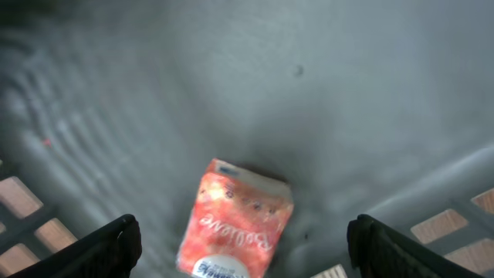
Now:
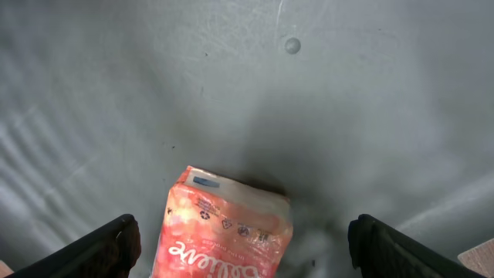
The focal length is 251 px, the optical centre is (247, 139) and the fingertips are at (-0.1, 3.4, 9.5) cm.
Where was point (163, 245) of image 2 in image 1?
[196, 216]
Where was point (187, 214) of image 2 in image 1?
[216, 193]
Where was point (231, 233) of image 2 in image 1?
[248, 208]
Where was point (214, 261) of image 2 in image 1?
[234, 229]
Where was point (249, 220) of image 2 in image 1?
[262, 199]
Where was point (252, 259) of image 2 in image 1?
[262, 227]
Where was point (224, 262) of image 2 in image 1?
[242, 230]
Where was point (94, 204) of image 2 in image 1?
[136, 186]
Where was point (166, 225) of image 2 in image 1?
[199, 202]
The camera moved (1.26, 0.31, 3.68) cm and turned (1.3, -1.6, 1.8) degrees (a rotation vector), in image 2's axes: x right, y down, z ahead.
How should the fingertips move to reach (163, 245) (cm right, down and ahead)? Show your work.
In image 1: (196, 216)
Lens distortion: small
Without the rotation = (196, 216) rotated by (-1.3, 1.6, -1.8) degrees = (205, 223)
Parallax in x = 205 - 163 = 42 px
Pixels from centre = 205 - 247 = -42 px
Depth = (focal length * move right - pixels from centre * move ahead) / parallax = (251 * 1.26 - (-42) * 3.68) / 42 = (316.26 - (-154.56)) / 42 = 470.82 / 42 = 11.2 cm
Right of the camera = (x - centre x) * depth / focal length = (163 - 247) * 11.2 / 251 = -3.7 cm
Down from the camera = (y - centre y) * depth / focal length = (245 - 139) * 11.2 / 251 = 4.7 cm
Offset = (right, down, depth) - fingertips = (-3.7, 4.7, 11.2) - (-0.1, 3.4, 9.5) = (-3.6, 1.3, 1.7) cm
Between the fingers? no
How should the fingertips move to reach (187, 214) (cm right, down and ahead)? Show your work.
In image 1: (216, 193)
Lens distortion: small
Without the rotation = (216, 193) rotated by (-1.3, 1.6, -1.8) degrees = (225, 200)
Parallax in x = 225 - 187 = 38 px
Pixels from centre = 225 - 247 = -22 px
Depth = (focal length * move right - pixels from centre * move ahead) / parallax = (251 * 1.26 - (-22) * 3.68) / 38 = (316.26 - (-80.96)) / 38 = 397.22 / 38 = 10.5 cm
Right of the camera = (x - centre x) * depth / focal length = (187 - 247) * 10.5 / 251 = -2.5 cm
Down from the camera = (y - centre y) * depth / focal length = (214 - 139) * 10.5 / 251 = 3.1 cm
Offset = (right, down, depth) - fingertips = (-2.5, 3.1, 10.5) - (-0.1, 3.4, 9.5) = (-2.4, -0.3, 1.0) cm
Between the fingers? maybe
